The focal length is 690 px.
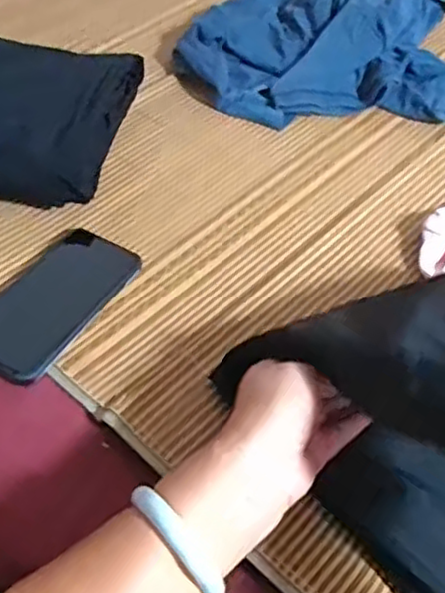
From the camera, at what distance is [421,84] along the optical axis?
78.3cm

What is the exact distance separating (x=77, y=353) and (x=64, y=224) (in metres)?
0.141

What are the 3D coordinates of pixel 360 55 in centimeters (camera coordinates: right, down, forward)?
(15.7, -27.5, 79.4)

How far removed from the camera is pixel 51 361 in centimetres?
53.4

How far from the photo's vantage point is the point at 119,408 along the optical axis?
0.516 m

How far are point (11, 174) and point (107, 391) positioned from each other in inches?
8.70

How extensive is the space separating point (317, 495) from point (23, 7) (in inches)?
26.94

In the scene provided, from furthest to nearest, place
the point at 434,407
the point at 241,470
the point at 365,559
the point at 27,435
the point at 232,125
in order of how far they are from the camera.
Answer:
the point at 232,125, the point at 27,435, the point at 365,559, the point at 241,470, the point at 434,407

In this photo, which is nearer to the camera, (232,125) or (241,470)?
(241,470)

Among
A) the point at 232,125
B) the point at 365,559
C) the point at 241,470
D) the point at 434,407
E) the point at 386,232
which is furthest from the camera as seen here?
the point at 232,125

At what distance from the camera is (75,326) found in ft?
1.821

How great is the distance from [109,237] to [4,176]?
0.107m

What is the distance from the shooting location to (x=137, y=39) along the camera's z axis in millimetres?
828

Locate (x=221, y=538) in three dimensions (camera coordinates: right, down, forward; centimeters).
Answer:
(-0.1, 13.6, 39.9)

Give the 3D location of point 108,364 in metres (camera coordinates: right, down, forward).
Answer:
(-0.090, 0.053, 0.541)

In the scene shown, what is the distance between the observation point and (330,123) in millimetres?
756

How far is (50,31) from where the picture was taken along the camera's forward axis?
807mm

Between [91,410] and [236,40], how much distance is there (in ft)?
1.608

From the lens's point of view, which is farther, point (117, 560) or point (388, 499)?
point (388, 499)

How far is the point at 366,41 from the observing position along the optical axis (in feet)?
2.614

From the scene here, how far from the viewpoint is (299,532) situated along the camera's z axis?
454mm

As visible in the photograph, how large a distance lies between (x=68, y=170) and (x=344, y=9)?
0.406m

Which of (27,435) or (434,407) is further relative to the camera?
(27,435)
